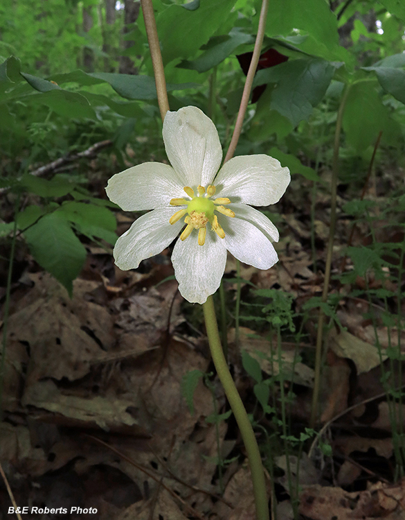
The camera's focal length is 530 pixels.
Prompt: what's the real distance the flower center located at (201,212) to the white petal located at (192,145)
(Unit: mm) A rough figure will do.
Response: 17

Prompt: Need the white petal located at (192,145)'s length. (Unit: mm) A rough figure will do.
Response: 21

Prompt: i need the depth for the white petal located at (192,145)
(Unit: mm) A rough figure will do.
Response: 138

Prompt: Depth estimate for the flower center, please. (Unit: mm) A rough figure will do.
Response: 139

